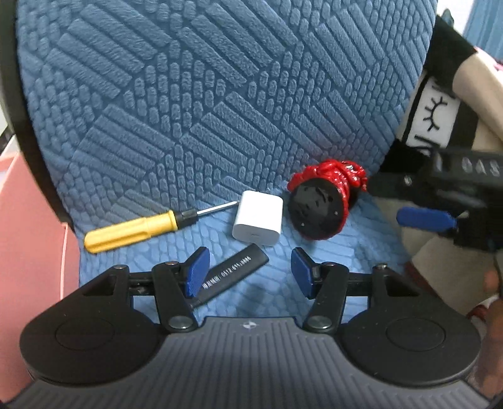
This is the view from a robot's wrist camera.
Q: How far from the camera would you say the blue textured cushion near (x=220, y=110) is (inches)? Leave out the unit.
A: 6.5
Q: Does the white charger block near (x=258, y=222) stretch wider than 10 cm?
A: Nope.
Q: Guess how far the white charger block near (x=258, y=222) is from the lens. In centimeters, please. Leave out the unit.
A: 20.4
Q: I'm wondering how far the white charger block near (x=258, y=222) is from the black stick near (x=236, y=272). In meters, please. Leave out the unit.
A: 0.047
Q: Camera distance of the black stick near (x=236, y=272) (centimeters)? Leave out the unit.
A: 18.8
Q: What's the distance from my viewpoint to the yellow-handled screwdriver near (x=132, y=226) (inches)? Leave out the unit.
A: 7.5
